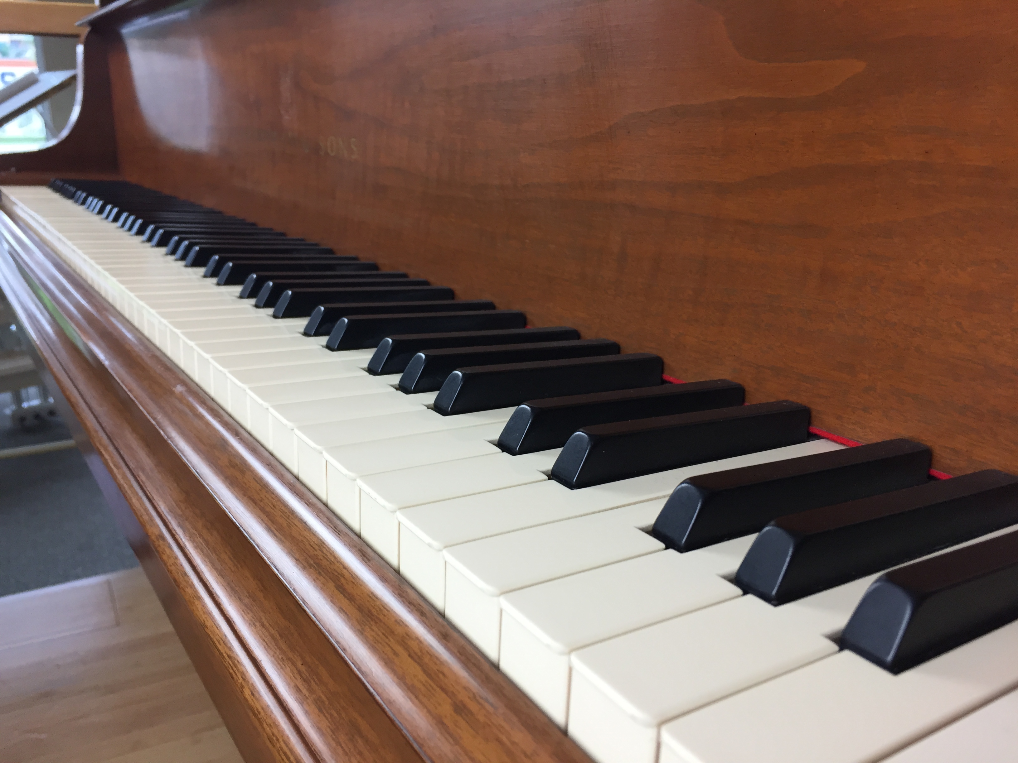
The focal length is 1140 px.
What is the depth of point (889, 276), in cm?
37.3
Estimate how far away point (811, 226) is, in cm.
39.7
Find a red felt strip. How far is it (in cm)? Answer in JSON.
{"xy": [821, 432], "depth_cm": 39.9}
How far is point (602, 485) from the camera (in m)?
0.348
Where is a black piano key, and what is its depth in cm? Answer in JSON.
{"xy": [785, 490], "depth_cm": 33.1}
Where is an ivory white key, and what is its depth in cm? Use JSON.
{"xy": [538, 512], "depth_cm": 32.4}
